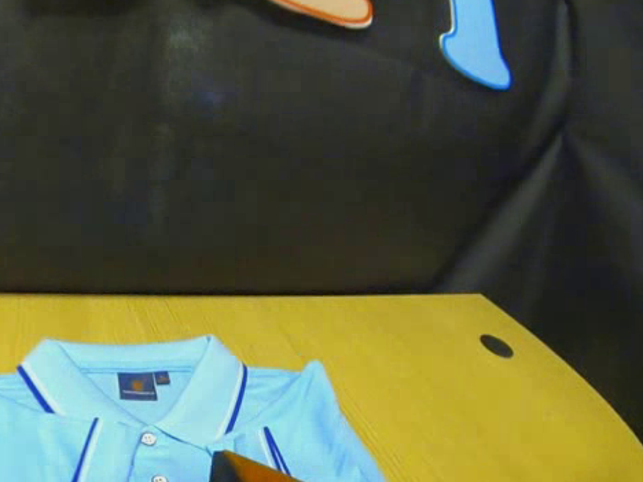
Query: Estimate the camera's range to the spot at pixel (389, 379). I need it in centimeters. Roughly is fine.
Result: 37
Query: What is the direct line distance between the spot at pixel (436, 172) and the spot at pixel (194, 219)? I need it in centimeters. Roughly is fine.
Result: 29
Query: Looking at this photo, what's the depth of the spot at pixel (194, 219)? I need it in centimeters. Roughly is fine.
Result: 37
Query: So how far away from us is the spot at pixel (199, 448) in this picture? I need it in centimeters. Roughly is fine.
Result: 22
Query: Q: distance between the spot at pixel (199, 448) and the spot at pixel (61, 165)? I need it in centimeters. Roughly is fine.
Result: 25
